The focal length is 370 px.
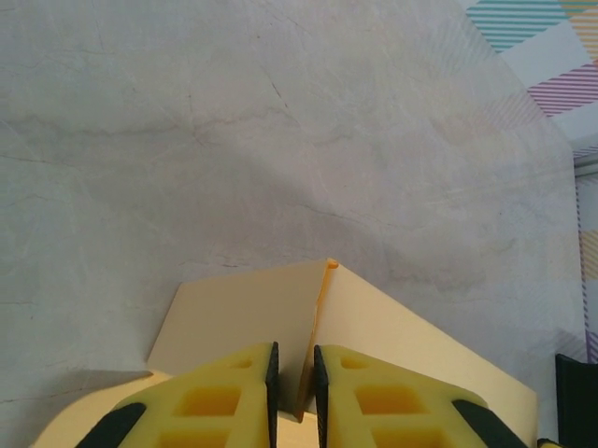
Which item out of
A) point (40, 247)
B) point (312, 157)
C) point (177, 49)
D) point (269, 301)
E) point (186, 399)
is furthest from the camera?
point (312, 157)

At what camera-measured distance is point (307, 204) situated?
9.20 inches

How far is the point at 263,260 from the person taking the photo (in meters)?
0.207

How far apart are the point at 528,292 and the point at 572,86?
1.010 ft

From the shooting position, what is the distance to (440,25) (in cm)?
38.6

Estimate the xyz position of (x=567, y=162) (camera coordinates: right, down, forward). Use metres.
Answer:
(0.457, -0.104, 0.605)

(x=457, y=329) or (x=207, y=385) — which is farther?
(x=457, y=329)

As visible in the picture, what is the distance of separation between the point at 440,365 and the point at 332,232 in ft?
0.419

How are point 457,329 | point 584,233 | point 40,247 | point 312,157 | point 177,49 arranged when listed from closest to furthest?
point 40,247
point 177,49
point 312,157
point 457,329
point 584,233

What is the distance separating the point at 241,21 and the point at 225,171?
9.8 centimetres

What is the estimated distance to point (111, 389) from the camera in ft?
0.495

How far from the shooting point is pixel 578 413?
42.2 centimetres

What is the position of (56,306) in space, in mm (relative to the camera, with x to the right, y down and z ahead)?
(-94, 32, 144)

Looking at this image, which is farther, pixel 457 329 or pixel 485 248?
pixel 485 248

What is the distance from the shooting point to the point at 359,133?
0.276 metres

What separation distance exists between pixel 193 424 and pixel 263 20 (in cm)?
24.0

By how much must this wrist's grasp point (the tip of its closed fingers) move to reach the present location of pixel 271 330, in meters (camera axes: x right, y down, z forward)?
(-0.007, -0.005, 0.011)

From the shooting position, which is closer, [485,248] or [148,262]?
[148,262]

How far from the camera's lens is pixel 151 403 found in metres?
0.062

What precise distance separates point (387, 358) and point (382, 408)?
0.132 ft

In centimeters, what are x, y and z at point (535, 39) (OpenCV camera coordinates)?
(29.9, -23.0, 44.9)

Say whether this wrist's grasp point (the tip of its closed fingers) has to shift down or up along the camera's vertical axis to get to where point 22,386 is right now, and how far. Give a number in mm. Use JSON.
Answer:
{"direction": "down", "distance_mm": 25}

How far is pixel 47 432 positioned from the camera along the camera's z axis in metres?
0.136

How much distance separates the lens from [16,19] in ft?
0.490

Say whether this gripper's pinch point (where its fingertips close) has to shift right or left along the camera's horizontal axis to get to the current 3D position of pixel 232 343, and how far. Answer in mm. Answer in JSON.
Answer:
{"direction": "left", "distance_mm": 20}

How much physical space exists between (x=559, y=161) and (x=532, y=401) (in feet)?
1.796

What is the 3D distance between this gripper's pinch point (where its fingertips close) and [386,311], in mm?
36
